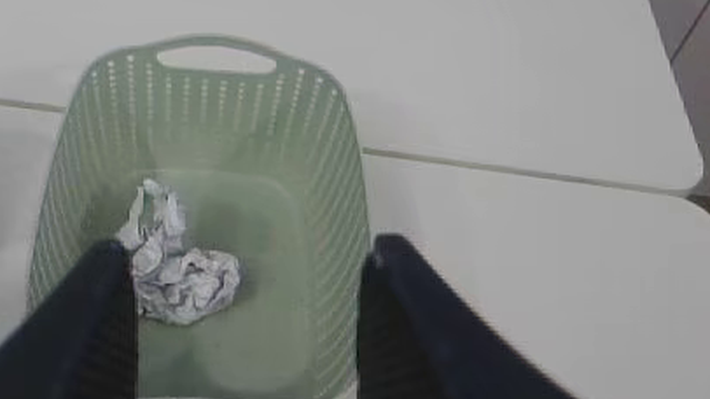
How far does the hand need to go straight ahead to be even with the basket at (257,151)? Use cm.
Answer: about 36.2 cm
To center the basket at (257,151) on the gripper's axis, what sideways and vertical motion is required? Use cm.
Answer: 1.5 cm to the right, then 18.4 cm down
